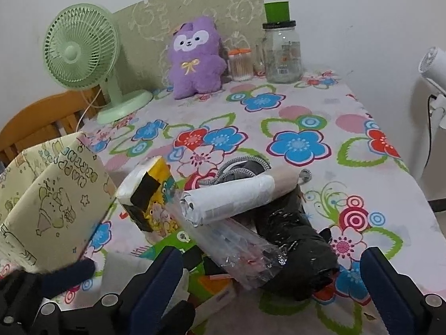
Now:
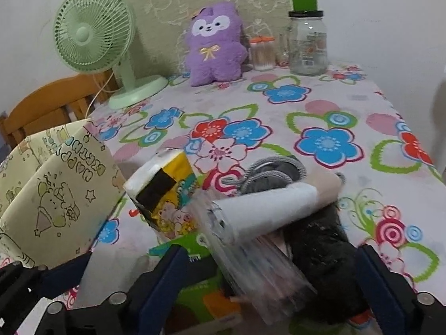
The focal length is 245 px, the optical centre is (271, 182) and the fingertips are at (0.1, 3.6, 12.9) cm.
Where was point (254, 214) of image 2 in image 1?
[219, 199]
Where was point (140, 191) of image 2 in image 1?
[132, 195]
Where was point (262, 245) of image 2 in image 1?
[233, 228]
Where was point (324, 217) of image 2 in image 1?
[286, 206]
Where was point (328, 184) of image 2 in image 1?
[286, 175]
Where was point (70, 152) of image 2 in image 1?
[66, 161]
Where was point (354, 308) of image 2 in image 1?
[315, 283]
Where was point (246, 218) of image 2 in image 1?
[212, 202]
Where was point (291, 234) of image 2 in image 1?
[258, 222]
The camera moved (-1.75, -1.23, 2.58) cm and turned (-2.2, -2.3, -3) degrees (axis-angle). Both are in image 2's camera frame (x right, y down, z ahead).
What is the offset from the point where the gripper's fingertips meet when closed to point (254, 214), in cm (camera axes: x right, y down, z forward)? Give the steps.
Match in image 1: (219, 199)
Lens distortion: small
With the camera's turn undone = (219, 199) rotated by (2.2, 2.3, 3) degrees = (229, 187)
Parallax in y = 187 - 214 = -27 px
Pixels from centre = 187 - 182 = 5 px
Depth = (focal length * move down - pixels from centre * move ahead) / parallax = (245 * (-1.23) - 5 * 2.58) / (-27) = (-301.35 - 12.9) / (-27) = -314.25 / (-27) = 11.6 cm
Right of the camera = (x - centre x) * depth / focal length = (254 - 271) * 11.6 / 245 = -0.8 cm
Down from the camera = (y - centre y) * depth / focal length = (214 - 182) * 11.6 / 245 = 1.5 cm
Offset = (right, down, depth) - fingertips = (-0.8, 1.5, 11.6) - (0.1, 3.6, 12.9) = (-0.9, -2.1, -1.3) cm
Between the fingers? no
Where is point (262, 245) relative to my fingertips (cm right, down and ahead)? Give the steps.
Match in image 1: (233, 228)
Lens distortion: small
With the camera's turn undone = (233, 228) rotated by (2.2, 2.3, 3) degrees = (241, 216)
Parallax in y = 216 - 245 = -29 px
Pixels from centre = 216 - 182 = 34 px
Depth = (focal length * move down - pixels from centre * move ahead) / parallax = (245 * (-1.23) - 34 * 2.58) / (-29) = (-301.35 - 87.72) / (-29) = -389.07 / (-29) = 13.4 cm
Right of the camera = (x - centre x) * depth / focal length = (262 - 271) * 13.4 / 245 = -0.5 cm
Down from the camera = (y - centre y) * depth / focal length = (245 - 182) * 13.4 / 245 = 3.4 cm
Offset = (right, down, depth) - fingertips = (-0.5, 3.4, 13.4) - (0.1, 3.6, 12.9) = (-0.6, -0.2, 0.5) cm
Between the fingers? maybe
